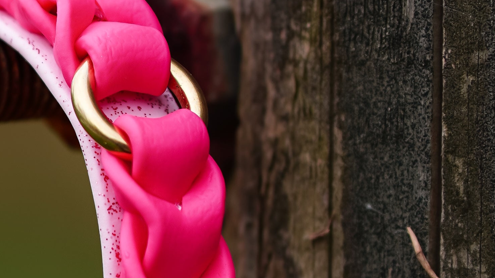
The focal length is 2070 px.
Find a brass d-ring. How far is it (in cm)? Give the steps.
Position in the image: (105, 124)
Endpoints: (76, 112), (200, 94)
Apparent span = √((200 - 76)² + (112 - 94)²) = 125 px
Physical span ≈ 2.0 cm
Depth = focal length × physical span / apparent span = 2070 × 2.0 / 125 = 33.1 cm
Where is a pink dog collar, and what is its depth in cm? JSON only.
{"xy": [134, 241], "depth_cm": 32.3}
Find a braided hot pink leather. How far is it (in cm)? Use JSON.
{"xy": [138, 190], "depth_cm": 32.0}
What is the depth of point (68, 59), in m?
0.330
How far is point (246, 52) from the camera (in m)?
0.368
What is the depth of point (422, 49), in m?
0.333
